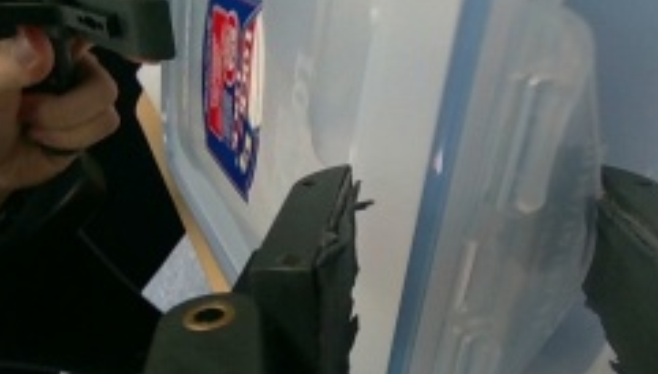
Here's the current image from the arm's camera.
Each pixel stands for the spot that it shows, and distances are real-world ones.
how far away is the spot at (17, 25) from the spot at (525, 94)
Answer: around 228 millimeters
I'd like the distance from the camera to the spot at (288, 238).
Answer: around 77 millimeters
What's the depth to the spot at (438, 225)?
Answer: around 83 millimeters
